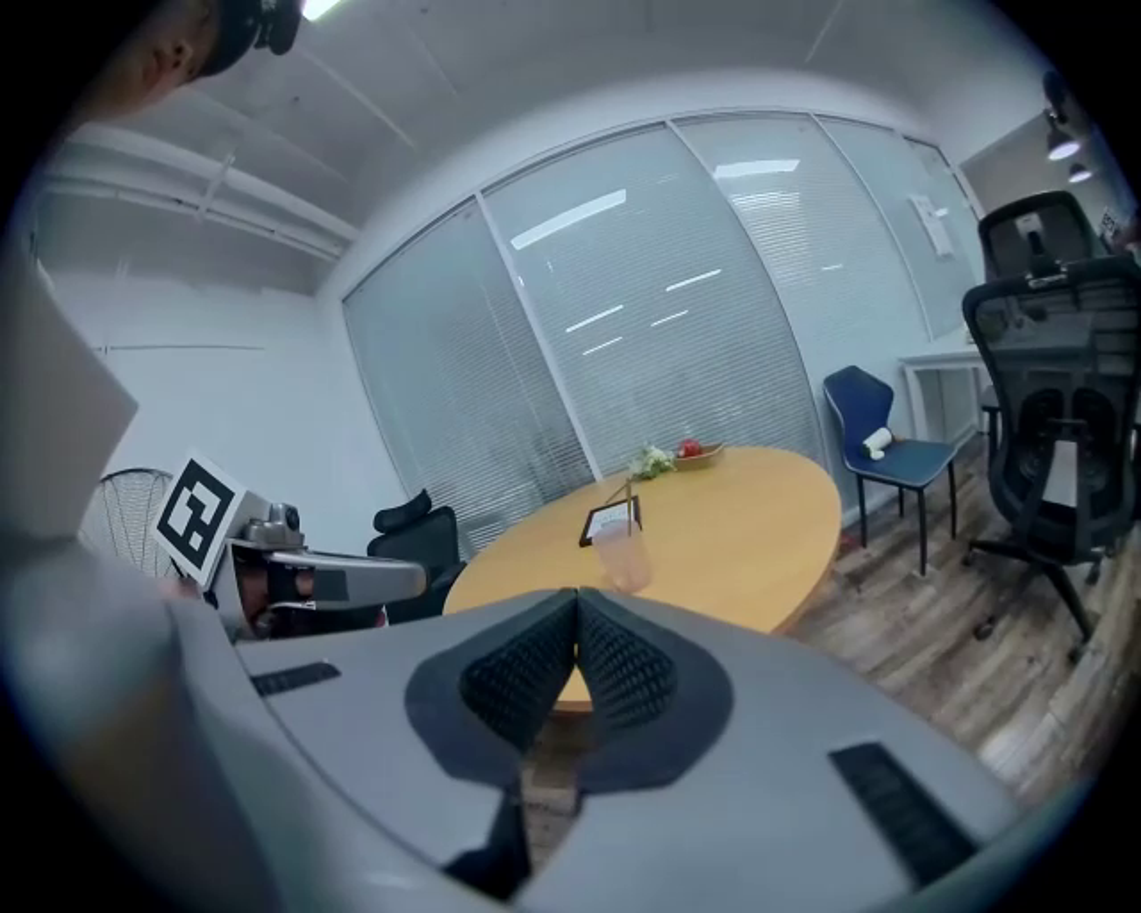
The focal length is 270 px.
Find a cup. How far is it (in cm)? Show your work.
Pixel: (619, 542)
Edge pixels: (602, 566), (644, 546)
Apparent size = √((644 - 602)² + (566 - 546)²) = 47 px
True size ≈ 7.1 cm
Depth = focal length × true size / apparent size = 270 × 7.1 / 47 = 40.8 cm
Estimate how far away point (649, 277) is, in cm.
102.8
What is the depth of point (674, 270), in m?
1.001
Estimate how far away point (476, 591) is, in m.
0.597
